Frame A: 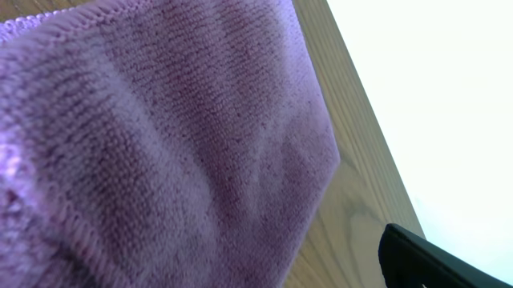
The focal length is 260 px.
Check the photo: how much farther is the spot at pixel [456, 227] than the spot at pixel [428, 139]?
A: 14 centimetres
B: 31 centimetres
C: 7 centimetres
C: 7 centimetres
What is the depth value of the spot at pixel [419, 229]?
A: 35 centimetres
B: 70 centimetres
A: 35 centimetres
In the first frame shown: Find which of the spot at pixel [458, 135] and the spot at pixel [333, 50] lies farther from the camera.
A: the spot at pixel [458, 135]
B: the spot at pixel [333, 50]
A: the spot at pixel [458, 135]
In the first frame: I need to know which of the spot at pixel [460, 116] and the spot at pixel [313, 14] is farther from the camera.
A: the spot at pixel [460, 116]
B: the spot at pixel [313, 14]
A: the spot at pixel [460, 116]
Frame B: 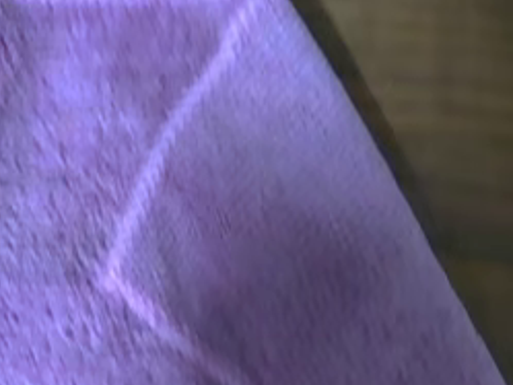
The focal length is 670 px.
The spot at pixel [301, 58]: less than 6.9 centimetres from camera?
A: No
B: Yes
A: No
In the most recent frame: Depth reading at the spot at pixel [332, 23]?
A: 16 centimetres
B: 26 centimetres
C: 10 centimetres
A: 16 centimetres
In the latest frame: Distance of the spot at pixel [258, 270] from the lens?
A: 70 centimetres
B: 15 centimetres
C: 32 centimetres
B: 15 centimetres
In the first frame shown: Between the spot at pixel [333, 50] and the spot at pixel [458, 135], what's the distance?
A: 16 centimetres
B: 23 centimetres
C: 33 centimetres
A: 16 centimetres
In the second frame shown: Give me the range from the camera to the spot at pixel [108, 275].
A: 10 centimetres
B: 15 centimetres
B: 15 centimetres
